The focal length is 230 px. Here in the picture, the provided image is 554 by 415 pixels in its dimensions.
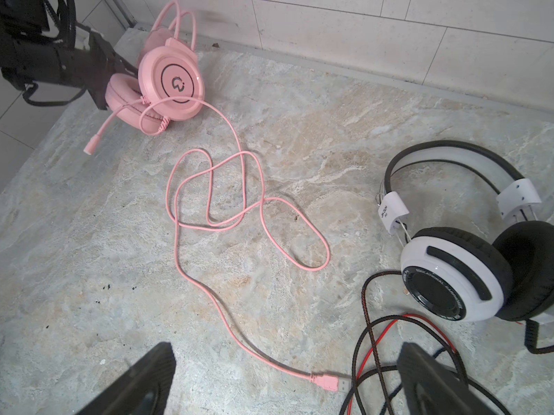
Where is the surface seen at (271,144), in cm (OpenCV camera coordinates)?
(-0.9, -10.2, 41.9)

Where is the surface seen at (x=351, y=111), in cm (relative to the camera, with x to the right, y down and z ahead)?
(12.9, -15.3, 41.2)

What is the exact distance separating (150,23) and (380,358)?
2.772ft

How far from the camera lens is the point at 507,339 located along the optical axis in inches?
10.11

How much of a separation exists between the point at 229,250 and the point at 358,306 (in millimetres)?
202

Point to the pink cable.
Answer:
[177, 251]

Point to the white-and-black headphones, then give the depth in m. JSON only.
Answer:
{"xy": [467, 277], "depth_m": 0.206}

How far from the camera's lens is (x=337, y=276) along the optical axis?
0.32 metres

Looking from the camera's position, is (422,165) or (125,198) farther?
(125,198)

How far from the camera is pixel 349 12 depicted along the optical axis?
1.305 ft

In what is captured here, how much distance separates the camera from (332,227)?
0.34 m

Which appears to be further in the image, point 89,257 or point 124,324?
point 89,257

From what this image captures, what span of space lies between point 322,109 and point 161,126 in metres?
0.30

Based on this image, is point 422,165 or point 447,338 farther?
point 422,165

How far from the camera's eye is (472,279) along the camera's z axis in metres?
0.20

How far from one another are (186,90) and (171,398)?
1.481 feet

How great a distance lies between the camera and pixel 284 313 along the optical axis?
0.32 m

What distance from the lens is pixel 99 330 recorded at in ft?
1.17

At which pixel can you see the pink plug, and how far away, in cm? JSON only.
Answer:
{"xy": [326, 381], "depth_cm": 27.6}

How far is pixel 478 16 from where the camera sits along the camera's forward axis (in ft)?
1.06
